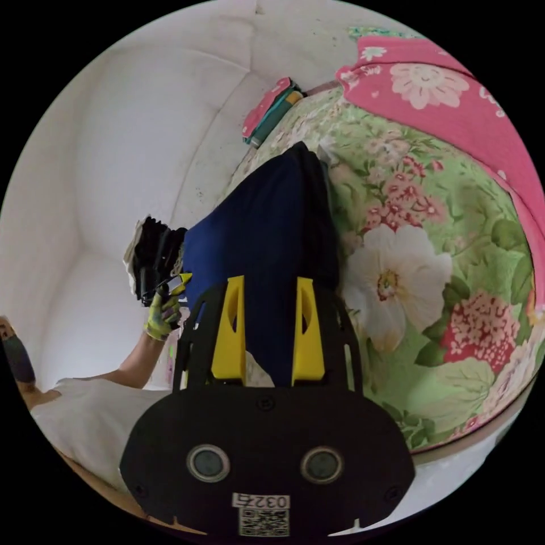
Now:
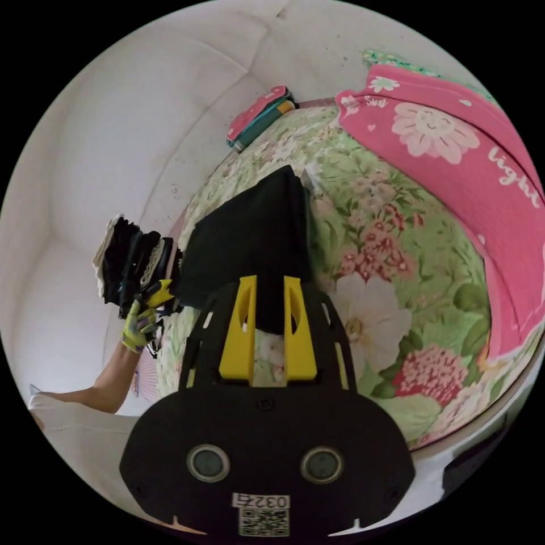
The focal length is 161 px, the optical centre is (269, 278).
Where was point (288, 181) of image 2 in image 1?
[303, 156]
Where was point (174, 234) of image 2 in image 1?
hidden
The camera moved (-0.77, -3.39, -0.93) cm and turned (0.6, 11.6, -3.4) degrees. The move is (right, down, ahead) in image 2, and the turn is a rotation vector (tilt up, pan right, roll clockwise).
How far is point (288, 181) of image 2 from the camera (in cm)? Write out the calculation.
In image 1: (303, 156)
Lens distortion: too large to triangulate
Depth ≈ 20.7 cm
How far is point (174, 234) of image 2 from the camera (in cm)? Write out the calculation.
In image 1: hidden, so can't triangulate
Depth ≈ 101.0 cm
